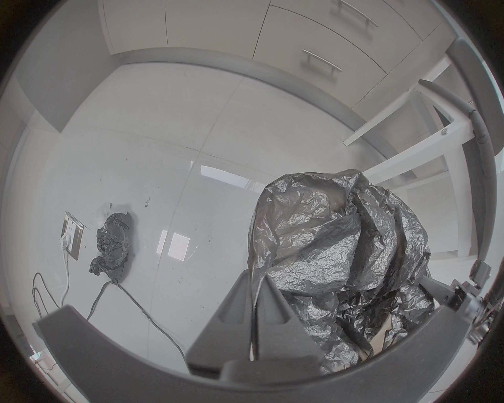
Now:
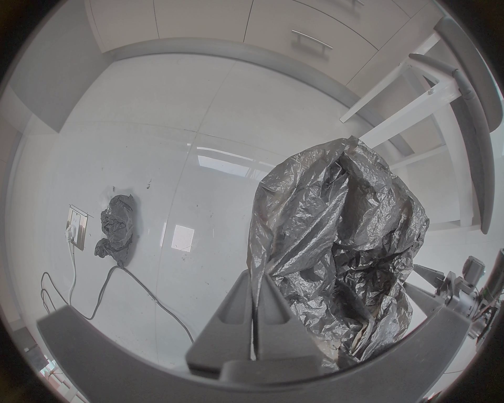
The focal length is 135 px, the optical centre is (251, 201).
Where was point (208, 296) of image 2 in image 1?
[202, 318]
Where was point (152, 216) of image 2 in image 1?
[149, 235]
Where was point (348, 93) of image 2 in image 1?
[354, 116]
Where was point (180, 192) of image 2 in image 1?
[179, 214]
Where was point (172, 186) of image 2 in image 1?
[171, 206]
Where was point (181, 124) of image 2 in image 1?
[184, 140]
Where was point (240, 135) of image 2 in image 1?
[244, 156]
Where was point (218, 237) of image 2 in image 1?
[215, 262]
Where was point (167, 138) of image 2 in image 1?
[169, 155]
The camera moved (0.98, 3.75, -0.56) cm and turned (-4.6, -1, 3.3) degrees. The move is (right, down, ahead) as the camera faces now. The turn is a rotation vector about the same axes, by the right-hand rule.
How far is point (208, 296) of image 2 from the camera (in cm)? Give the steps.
Match in image 1: (202, 318)
Lens distortion: too large to triangulate
Estimated depth: about 29.1 cm
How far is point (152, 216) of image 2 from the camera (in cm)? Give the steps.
Match in image 1: (149, 235)
Lens distortion: too large to triangulate
Estimated depth: about 29.3 cm
